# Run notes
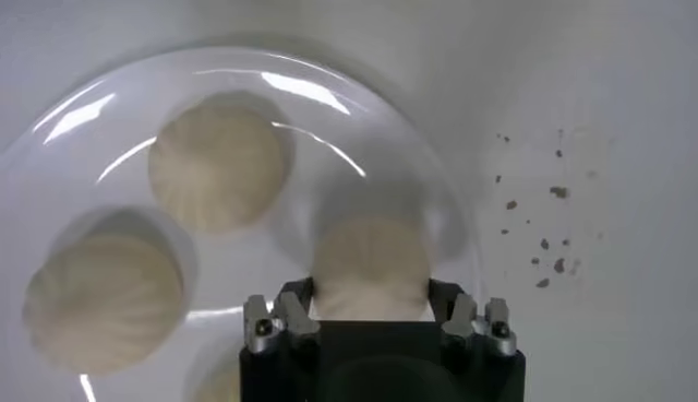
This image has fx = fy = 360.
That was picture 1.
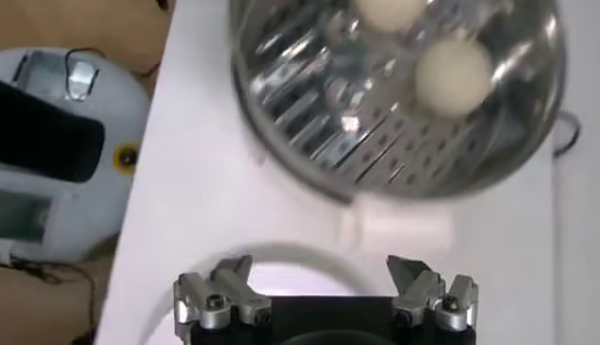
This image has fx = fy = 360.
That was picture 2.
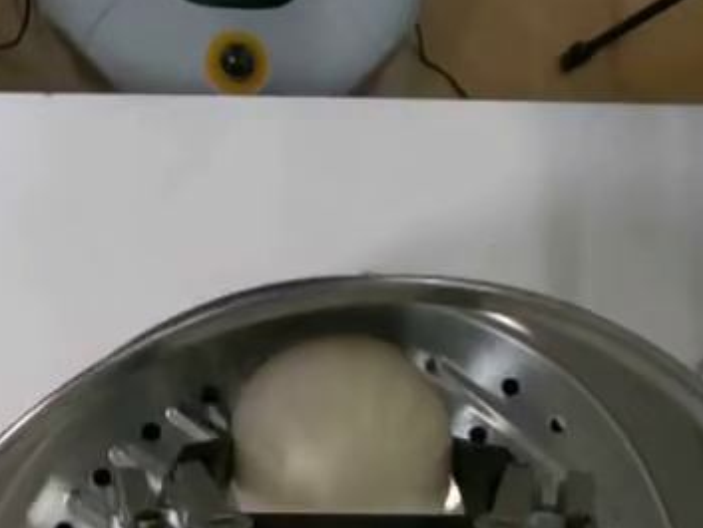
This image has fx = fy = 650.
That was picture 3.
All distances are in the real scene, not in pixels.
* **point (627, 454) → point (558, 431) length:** 28 millimeters
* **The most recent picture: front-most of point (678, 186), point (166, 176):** Point (166, 176)
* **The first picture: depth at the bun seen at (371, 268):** 225 millimeters
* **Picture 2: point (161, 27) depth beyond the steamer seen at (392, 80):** 962 millimeters
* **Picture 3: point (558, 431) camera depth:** 261 millimeters
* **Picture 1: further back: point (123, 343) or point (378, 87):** Point (378, 87)
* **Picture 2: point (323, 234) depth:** 470 millimeters
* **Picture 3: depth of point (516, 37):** 1276 millimeters
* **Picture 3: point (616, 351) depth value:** 192 millimeters
